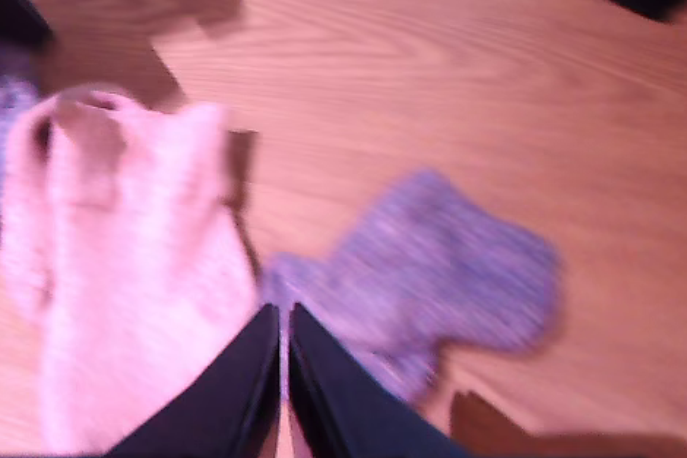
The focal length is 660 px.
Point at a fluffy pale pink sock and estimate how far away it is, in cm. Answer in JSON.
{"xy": [124, 258], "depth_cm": 31.4}
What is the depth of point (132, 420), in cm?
29.0
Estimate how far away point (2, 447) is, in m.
0.301
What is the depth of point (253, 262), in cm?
33.8
